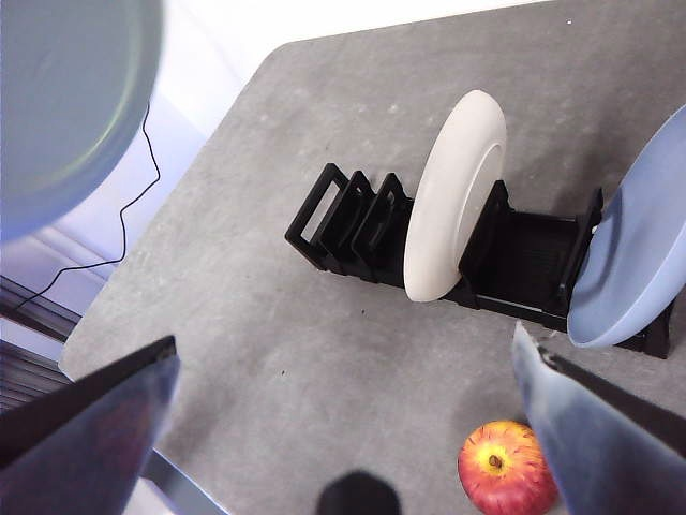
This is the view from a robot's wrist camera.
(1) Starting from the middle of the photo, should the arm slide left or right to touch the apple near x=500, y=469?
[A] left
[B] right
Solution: B
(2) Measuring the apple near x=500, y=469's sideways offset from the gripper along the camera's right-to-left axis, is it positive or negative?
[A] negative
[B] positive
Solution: A
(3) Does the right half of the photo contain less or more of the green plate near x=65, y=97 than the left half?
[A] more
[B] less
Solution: B
